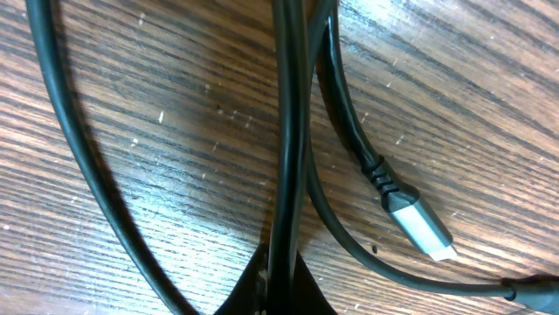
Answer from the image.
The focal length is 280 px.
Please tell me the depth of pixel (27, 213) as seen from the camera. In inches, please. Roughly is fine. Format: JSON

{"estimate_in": 3}

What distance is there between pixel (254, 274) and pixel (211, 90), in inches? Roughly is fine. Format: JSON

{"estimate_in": 2}

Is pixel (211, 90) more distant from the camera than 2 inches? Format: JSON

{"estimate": true}

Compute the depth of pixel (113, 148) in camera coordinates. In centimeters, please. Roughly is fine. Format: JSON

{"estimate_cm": 8}

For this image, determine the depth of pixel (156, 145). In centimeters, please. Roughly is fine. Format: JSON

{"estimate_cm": 8}

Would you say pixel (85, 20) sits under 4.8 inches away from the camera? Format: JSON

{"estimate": true}

